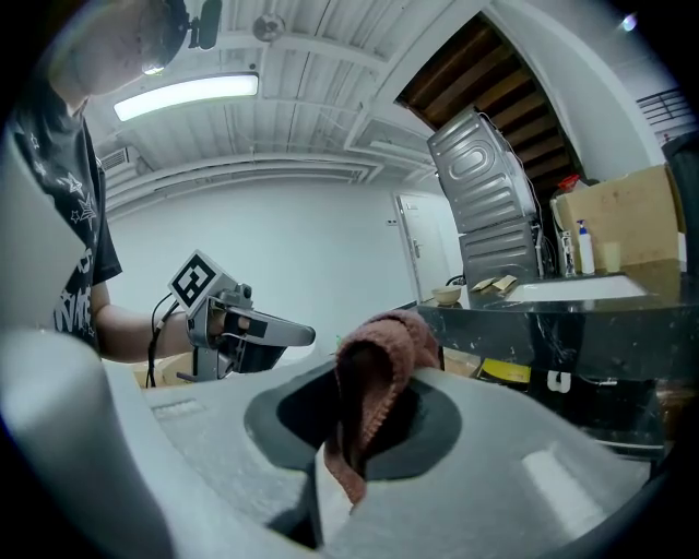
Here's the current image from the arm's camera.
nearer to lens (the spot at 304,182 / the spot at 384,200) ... The spot at 304,182.
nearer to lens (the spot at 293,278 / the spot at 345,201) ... The spot at 293,278.
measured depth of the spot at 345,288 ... 229 centimeters.
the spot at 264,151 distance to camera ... 176 centimeters.
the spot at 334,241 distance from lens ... 230 centimeters.
